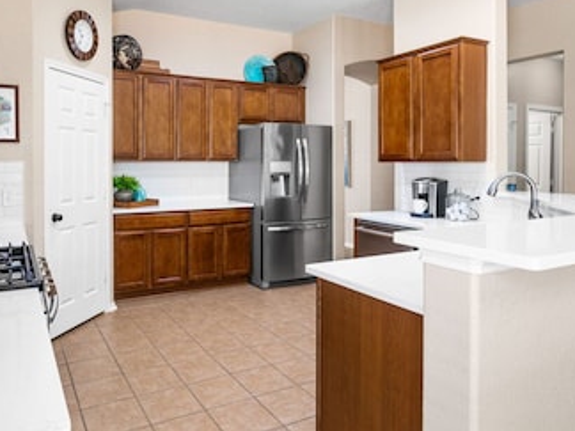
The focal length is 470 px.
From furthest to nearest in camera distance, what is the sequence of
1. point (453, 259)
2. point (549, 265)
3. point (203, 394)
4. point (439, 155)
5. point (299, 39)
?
point (299, 39)
point (439, 155)
point (203, 394)
point (453, 259)
point (549, 265)

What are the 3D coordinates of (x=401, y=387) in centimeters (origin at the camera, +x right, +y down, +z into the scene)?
(35, 53, 162)

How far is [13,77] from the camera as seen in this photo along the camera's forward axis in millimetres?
3015

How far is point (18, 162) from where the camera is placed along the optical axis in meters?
3.10

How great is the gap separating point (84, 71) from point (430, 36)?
282 centimetres

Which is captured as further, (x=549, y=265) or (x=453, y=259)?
(x=453, y=259)

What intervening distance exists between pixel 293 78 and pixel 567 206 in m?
3.65

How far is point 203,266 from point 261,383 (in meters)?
1.95

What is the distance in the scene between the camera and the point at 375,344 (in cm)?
170

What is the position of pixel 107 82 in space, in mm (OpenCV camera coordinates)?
(-1546, -1139, 3708)

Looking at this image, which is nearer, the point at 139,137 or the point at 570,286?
the point at 570,286

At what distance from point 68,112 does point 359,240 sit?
2.60 metres

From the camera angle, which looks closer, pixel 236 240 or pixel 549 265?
pixel 549 265

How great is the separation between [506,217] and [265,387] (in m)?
1.60

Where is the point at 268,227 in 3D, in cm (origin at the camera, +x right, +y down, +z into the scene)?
(-22, 10, 476)

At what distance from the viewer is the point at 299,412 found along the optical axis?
8.46 feet

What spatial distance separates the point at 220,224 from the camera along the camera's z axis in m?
4.69

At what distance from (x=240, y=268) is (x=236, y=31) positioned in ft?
8.91

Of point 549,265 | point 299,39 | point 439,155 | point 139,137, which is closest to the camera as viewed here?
point 549,265

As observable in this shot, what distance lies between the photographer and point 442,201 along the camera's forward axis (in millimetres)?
3932

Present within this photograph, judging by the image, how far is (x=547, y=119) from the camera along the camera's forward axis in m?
6.30

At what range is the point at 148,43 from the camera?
4.65m

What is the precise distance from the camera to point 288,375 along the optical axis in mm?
2994
